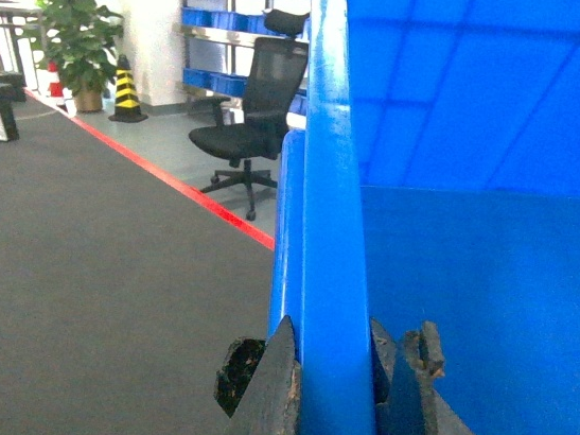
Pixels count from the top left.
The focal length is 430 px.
1. Estimate depth: the surface at <119, 253>. [meters] Leave out the unit.
0.661
2. the camera and the surface at <130, 213> more than 0.35 m apart?
yes
3. I need to know if the surface at <97, 202> is closer than 2 m to the camera.
yes
4. Please report the distance between the lens and the surface at <151, 253>. [meters] Leave out the unit.
0.666
